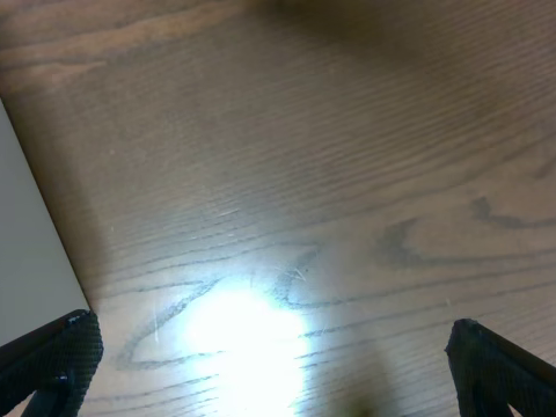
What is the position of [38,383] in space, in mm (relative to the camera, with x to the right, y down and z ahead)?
(-47, 35, 73)

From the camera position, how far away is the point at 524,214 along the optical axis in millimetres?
296

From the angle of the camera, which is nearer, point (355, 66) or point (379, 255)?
point (355, 66)

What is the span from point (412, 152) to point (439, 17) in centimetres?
9.8

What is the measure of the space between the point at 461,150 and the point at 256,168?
0.156 meters

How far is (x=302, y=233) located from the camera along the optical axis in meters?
0.294

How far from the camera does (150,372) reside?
12.21 inches

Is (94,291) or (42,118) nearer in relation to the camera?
(42,118)

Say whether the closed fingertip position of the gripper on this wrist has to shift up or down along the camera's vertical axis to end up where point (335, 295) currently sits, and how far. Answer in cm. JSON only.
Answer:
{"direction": "down", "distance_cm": 3.6}

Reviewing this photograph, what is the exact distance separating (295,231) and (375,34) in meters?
0.156

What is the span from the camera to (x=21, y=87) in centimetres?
27.1

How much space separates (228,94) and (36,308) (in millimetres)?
195

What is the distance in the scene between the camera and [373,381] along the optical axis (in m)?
0.316

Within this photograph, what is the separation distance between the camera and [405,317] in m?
0.308

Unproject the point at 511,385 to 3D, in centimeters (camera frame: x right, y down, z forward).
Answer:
(4.5, 3.4, 7.3)

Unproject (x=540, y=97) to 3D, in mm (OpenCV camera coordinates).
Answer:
(196, -83, 282)

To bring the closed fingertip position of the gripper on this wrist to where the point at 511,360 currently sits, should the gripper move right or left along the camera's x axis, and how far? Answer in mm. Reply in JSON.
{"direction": "right", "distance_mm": 47}

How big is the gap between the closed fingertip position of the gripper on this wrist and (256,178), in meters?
0.200

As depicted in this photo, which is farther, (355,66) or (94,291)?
(94,291)

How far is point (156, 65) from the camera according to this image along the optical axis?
271 millimetres

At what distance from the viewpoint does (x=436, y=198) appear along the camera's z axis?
0.959ft

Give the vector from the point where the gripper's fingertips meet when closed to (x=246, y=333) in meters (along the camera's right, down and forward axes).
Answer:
(-0.024, 0.067, 0.212)

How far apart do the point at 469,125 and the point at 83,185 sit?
29.6cm

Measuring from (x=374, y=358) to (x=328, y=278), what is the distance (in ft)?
0.264

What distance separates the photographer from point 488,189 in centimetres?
29.2
